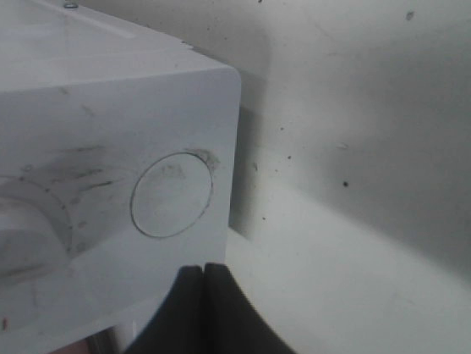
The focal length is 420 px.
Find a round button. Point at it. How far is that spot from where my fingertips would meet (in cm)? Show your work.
Where the fingertips would meet: at (200, 296), depth ≈ 12.0 cm
Round button: at (172, 190), depth ≈ 15.6 cm
Ahead = object depth − fingertip depth = 15.6 − 12.0 = 3.6 cm
Right of the fingertips ≈ -1.0 cm
Down from the fingertips ≈ -3.0 cm
Straight-line distance = √(ahead² + right² + down²) = √(3.6² + (-1.0)² + (-3.0)²) = 4.8 cm
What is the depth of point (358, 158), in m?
0.14
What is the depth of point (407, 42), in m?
0.12
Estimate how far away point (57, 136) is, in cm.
12.3
